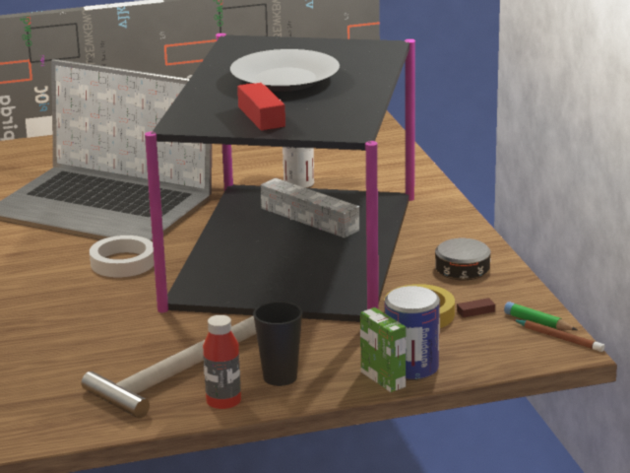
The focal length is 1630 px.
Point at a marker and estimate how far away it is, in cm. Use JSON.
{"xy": [536, 316], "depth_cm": 233.7}
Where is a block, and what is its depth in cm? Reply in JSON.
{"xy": [475, 307], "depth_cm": 236.9}
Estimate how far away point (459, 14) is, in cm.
578.8
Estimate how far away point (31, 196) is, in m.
2.777
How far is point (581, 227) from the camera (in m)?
2.983
